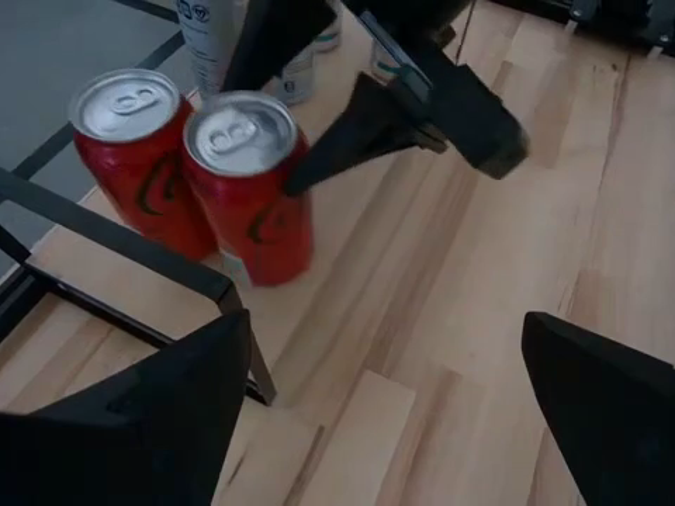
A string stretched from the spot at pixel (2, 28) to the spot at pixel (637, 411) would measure 2.534 metres.
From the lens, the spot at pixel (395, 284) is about 0.378 metres away.
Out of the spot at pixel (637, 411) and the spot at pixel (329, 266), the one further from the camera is the spot at pixel (329, 266).
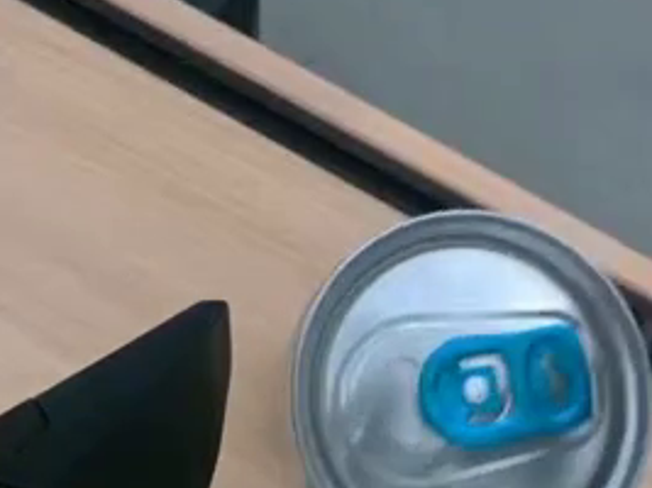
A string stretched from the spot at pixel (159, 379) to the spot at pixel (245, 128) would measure 0.193 metres.
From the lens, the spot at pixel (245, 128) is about 0.268 metres away.
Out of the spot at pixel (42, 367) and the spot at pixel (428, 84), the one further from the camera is the spot at pixel (428, 84).
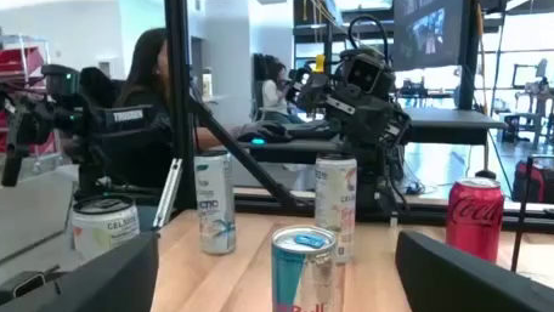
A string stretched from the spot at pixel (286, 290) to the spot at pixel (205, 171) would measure 0.299 metres.
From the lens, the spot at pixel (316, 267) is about 0.306 metres away.
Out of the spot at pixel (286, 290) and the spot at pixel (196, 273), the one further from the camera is the spot at pixel (196, 273).
